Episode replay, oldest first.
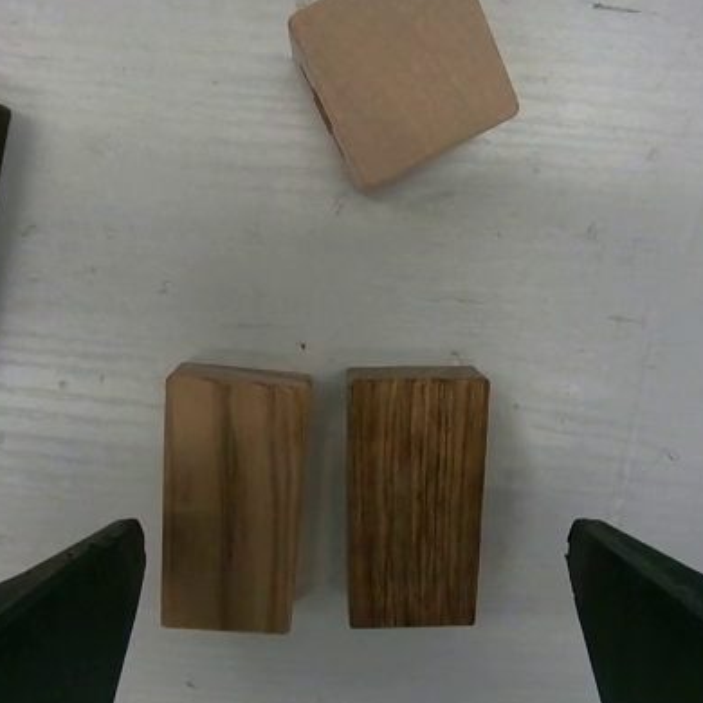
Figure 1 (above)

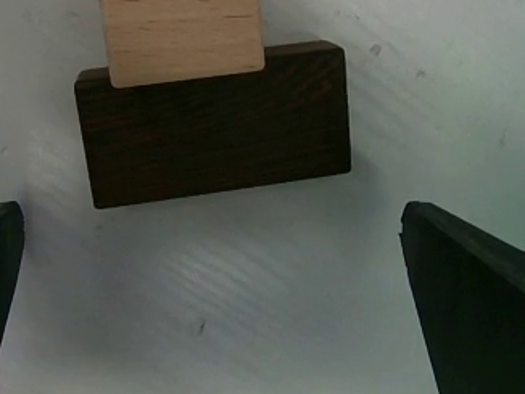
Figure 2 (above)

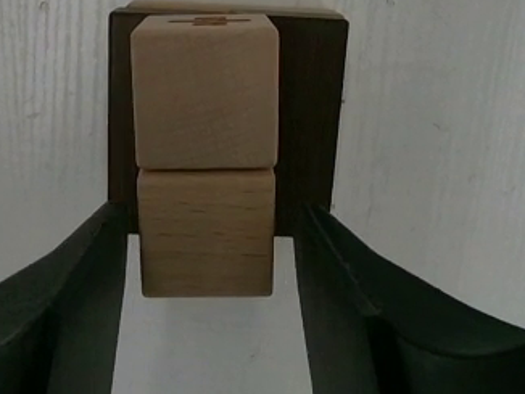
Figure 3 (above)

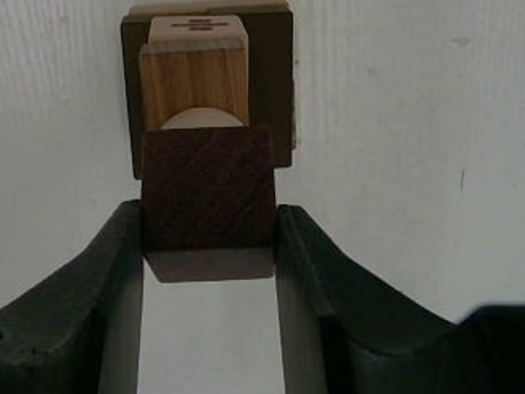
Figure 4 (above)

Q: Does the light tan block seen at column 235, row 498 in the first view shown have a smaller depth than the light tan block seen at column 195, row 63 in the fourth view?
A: Yes
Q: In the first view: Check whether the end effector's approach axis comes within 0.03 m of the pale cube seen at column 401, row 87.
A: No
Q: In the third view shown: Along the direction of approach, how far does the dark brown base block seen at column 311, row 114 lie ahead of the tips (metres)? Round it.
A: 0.02 m
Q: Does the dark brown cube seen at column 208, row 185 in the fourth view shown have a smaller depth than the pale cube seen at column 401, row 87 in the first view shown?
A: No
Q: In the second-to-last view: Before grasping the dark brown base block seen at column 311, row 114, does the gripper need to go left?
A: No
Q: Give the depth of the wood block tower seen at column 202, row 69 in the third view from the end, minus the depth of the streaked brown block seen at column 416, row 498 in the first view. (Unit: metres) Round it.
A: -0.03 m
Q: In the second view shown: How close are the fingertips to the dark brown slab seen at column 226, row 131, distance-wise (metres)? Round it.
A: 0.02 m
